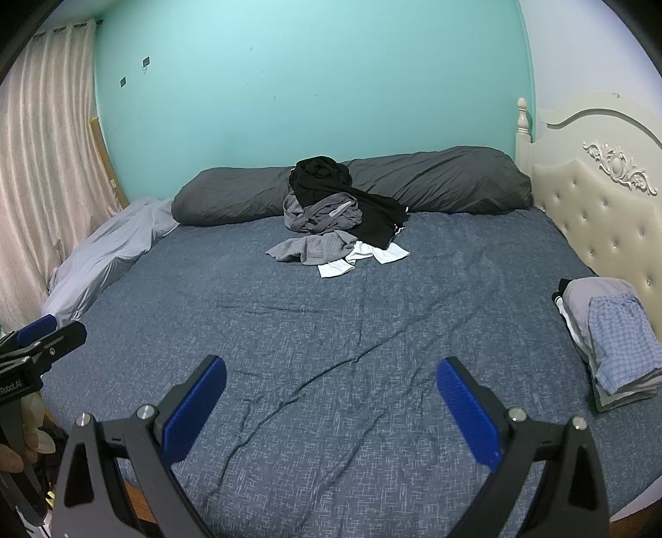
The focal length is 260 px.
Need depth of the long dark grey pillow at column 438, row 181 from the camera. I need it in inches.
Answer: around 39.0 in
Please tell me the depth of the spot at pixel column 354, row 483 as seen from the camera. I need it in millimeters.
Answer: around 303 mm
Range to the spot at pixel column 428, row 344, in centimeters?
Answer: around 52.8 cm
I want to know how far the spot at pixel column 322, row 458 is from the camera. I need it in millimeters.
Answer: around 351 mm
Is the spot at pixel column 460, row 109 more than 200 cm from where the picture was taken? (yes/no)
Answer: no
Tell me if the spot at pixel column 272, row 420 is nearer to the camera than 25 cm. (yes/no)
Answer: no
